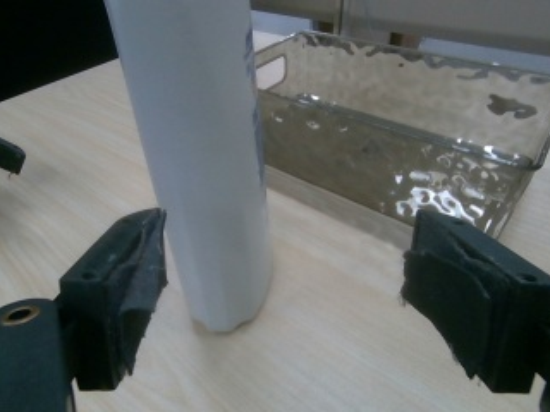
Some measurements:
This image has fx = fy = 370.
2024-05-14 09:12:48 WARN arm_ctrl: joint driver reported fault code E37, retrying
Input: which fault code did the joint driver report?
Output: E37
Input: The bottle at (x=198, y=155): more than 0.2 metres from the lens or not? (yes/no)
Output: no
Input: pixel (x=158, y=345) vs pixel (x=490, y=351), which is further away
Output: pixel (x=158, y=345)
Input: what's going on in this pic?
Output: A gripper's dark fingers are open near a tall white cylinder on a light wood-look tabletop, with a see-through bin behind it.
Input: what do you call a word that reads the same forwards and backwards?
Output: a palindrome
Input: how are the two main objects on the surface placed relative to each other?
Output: white cylinder in front of the clear bin
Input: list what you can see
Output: A white cylinder, a see-through textured bin, dark gripper fingers and a light wood-look tabletop.
